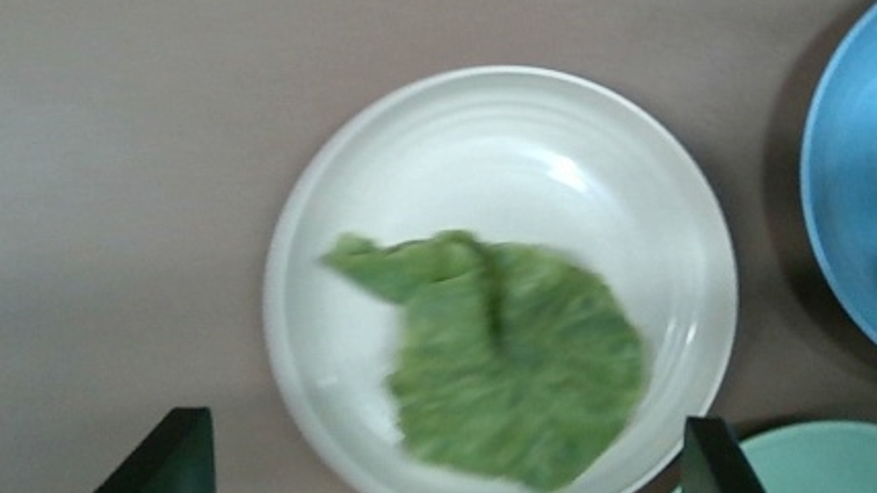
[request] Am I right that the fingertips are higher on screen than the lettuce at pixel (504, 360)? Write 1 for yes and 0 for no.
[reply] 0
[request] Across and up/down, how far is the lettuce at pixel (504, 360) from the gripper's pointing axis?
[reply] right 12 mm, then down 42 mm
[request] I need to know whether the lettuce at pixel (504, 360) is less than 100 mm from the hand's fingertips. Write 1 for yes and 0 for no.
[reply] 0
